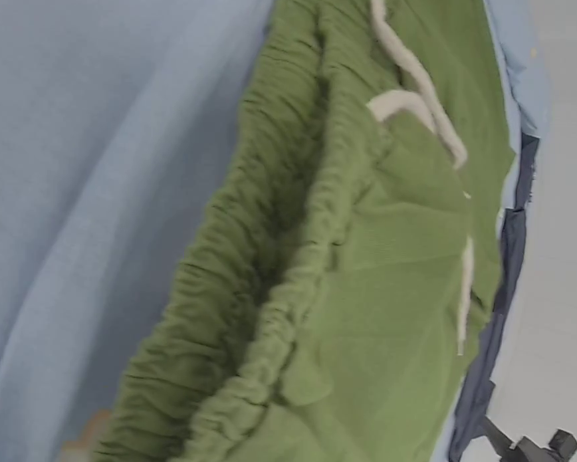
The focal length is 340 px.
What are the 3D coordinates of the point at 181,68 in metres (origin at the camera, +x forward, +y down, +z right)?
(0.091, -0.046, -0.026)

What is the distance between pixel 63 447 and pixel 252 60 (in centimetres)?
13.1

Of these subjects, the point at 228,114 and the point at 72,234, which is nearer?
the point at 72,234

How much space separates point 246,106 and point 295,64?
0.086 feet

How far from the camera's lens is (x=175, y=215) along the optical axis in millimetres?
91

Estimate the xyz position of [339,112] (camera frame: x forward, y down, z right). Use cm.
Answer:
(10.1, -3.3, 1.5)

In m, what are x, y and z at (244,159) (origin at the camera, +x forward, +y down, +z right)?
(0.093, -0.019, -0.011)

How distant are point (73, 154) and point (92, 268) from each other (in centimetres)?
2.7

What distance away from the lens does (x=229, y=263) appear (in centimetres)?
8.7

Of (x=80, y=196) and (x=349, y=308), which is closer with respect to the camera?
(x=80, y=196)

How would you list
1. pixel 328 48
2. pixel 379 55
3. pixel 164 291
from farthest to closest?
1. pixel 379 55
2. pixel 328 48
3. pixel 164 291

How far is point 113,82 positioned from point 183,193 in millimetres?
34

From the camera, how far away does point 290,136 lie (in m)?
0.10

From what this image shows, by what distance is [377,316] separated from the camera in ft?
0.43

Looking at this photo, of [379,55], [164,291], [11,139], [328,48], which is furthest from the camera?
[379,55]

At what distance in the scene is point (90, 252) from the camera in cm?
7.1

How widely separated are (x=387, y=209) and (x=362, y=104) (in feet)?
0.12

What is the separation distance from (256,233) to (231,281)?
1.5 centimetres

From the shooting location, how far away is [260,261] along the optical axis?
0.303 ft

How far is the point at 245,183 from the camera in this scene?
92 millimetres

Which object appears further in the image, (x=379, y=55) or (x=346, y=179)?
(x=379, y=55)

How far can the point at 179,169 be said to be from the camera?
92 millimetres

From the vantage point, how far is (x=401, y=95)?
0.13 metres
